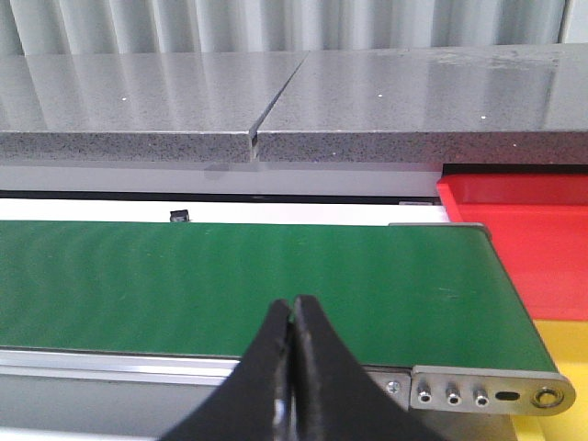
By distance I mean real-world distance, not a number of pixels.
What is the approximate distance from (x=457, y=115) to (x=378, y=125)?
101 mm

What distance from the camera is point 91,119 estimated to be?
59.8 cm

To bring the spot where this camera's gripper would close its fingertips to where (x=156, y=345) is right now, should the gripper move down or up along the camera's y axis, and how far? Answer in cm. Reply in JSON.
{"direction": "down", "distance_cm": 4.7}

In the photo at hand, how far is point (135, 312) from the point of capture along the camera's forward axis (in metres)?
0.290

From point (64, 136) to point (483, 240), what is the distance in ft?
1.593

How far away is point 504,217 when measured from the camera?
1.680 feet

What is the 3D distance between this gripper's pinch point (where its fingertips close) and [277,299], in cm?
18.2

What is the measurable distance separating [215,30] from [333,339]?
109.7 centimetres

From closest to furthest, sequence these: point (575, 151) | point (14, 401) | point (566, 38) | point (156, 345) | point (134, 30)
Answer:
1. point (156, 345)
2. point (14, 401)
3. point (575, 151)
4. point (566, 38)
5. point (134, 30)

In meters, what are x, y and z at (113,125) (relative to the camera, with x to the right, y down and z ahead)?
(-0.223, -0.106, 0.572)

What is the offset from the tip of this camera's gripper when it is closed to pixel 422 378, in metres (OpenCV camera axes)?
(0.066, 0.056, 0.123)

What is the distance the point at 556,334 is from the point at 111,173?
51.5cm

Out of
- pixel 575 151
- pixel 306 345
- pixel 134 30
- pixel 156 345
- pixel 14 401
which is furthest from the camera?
pixel 134 30

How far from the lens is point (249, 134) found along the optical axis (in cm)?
52.3

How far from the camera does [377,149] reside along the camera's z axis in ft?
1.687

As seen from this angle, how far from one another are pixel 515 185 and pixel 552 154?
0.050 metres

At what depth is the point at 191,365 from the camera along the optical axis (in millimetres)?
257

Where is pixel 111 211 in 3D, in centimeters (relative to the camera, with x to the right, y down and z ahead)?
(-22.6, 0.2, 57.3)

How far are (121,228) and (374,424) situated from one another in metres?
0.360

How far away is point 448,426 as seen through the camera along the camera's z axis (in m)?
0.254

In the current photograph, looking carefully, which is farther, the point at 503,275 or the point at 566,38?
the point at 566,38

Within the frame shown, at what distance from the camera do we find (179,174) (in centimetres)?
57.5

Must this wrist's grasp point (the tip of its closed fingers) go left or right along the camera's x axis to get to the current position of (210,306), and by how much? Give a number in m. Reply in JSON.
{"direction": "left", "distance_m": 0.055}

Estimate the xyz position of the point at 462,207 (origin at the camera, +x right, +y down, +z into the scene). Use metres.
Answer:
(0.202, -0.003, 0.533)

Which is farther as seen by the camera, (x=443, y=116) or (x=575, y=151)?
(x=443, y=116)

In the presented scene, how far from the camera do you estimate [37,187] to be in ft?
2.028

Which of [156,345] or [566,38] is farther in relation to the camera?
[566,38]
